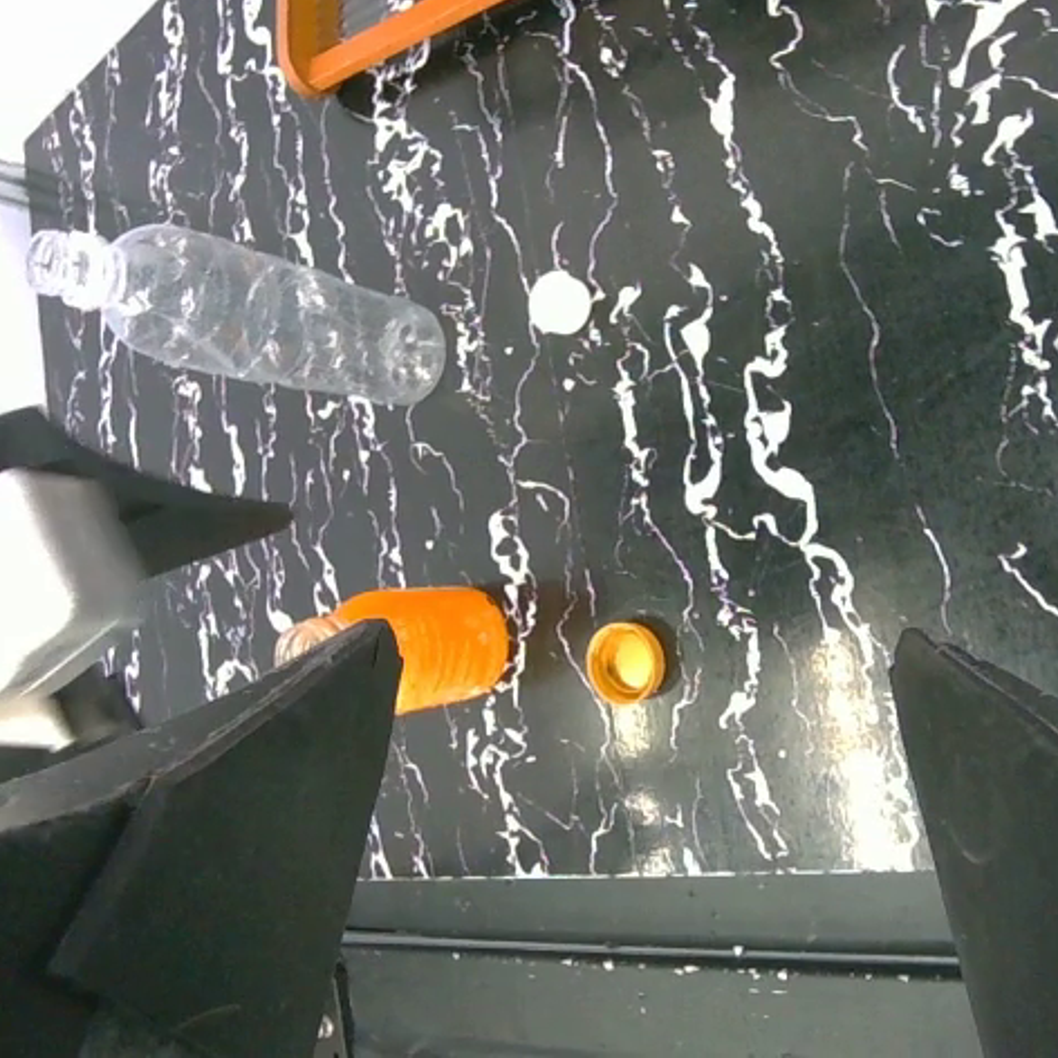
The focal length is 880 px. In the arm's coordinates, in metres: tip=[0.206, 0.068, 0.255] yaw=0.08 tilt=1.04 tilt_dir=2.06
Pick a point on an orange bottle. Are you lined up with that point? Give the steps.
Orange bottle: pixel (451, 637)
Going straight down, the gripper lands at: (988, 598)
Gap right in the image ≈ -0.255 m
Gap up in the image ≈ -0.022 m
Image right, in the arm's axes = (cos(yaw), sin(yaw)) = (cos(0.08), sin(0.08)) = (0.997, 0.080)
Image up, in the arm's axes = (-sin(yaw), cos(yaw)) = (-0.080, 0.997)
Move = gap right × image right + gap up × image up = -0.255 × (0.997, 0.080) + (-0.022) × (-0.080, 0.997) = (-0.252, -0.042) m
Goal = tip + move = (0.206, 0.068) + (-0.252, -0.042) = (-0.046, 0.026) m
Distance to move = √((-0.252)² + (-0.042)²) = 0.255 m
Lined up (within 0.02 m)? 0.255 ≥ 0.02, so no
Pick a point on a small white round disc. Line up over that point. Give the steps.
Small white round disc: pixel (561, 301)
Going straight down, the gripper lands at: (988, 598)
Gap right in the image ≈ -0.212 m
Gap up in the image ≈ 0.156 m
Image right, in the arm's axes = (cos(yaw), sin(yaw)) = (cos(0.08), sin(0.08)) = (0.997, 0.080)
Image up, in the arm's axes = (-sin(yaw), cos(yaw)) = (-0.080, 0.997)
Move = gap right × image right + gap up × image up = -0.212 × (0.997, 0.080) + 0.156 × (-0.080, 0.997) = (-0.224, 0.139) m
Goal = tip + move = (0.206, 0.068) + (-0.224, 0.139) = (-0.018, 0.207) m
Distance to move = √((-0.224)² + 0.139²) = 0.264 m
Lined up before the move (within 0.02 m)? 0.264 ≥ 0.02, so no
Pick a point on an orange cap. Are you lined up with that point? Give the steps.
Orange cap: pixel (626, 655)
Going straight down, the gripper lands at: (988, 598)
Gap right in the image ≈ -0.177 m
Gap up in the image ≈ -0.031 m
Image right, in the arm's axes = (cos(yaw), sin(yaw)) = (cos(0.08), sin(0.08)) = (0.997, 0.080)
Image up, in the arm's axes = (-sin(yaw), cos(yaw)) = (-0.080, 0.997)
Move = gap right × image right + gap up × image up = -0.177 × (0.997, 0.080) + (-0.031) × (-0.080, 0.997) = (-0.174, -0.045) m
Goal = tip + move = (0.206, 0.068) + (-0.174, -0.045) = (0.032, 0.023) m
Distance to move = √((-0.174)² + (-0.045)²) = 0.180 m
Lined up (within 0.02 m)? 0.180 ≥ 0.02, so no
